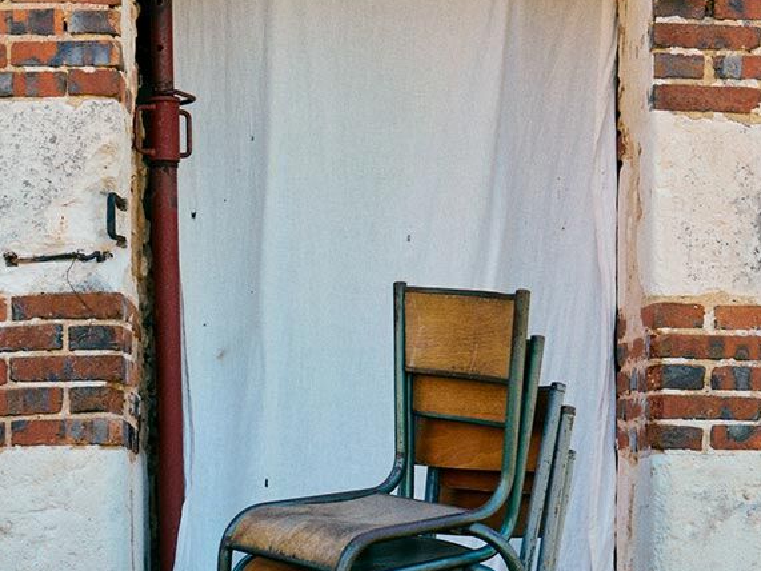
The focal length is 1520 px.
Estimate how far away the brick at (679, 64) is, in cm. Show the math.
Edges: (653, 66), (705, 67)
Physical size ≈ 13.0 cm
Size in the image = √((705 − 653)² + (67 − 66)²) = 52 px
Depth = focal length × physical size / size in the image = 1520 × 13.0 / 52 = 380.0 cm
